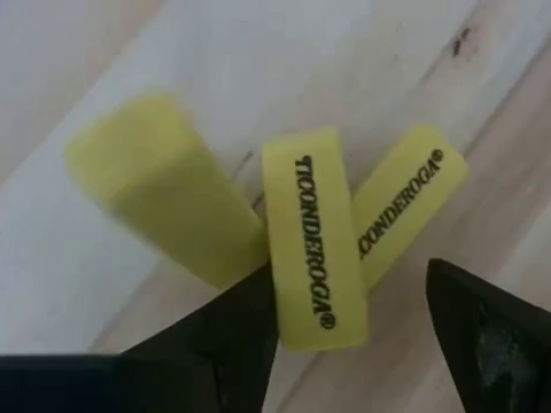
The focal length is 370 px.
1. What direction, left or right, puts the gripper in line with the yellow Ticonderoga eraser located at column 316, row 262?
left
